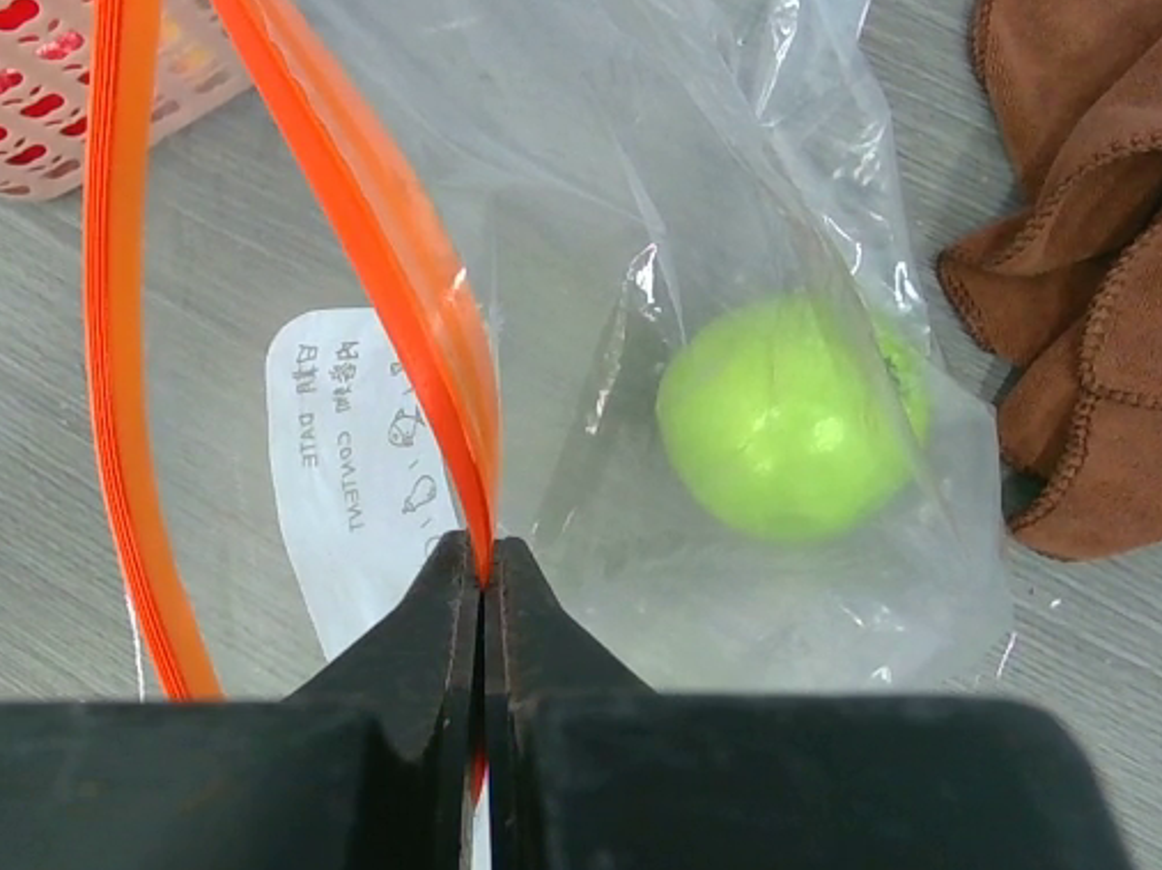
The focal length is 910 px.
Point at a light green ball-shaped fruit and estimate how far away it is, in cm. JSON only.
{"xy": [779, 435], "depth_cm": 28.1}
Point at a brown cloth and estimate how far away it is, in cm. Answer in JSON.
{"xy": [1108, 33], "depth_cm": 31.5}
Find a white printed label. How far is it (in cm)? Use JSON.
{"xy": [361, 492], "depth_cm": 34.4}
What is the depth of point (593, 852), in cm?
3.2
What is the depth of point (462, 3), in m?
0.342
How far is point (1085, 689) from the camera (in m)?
0.315
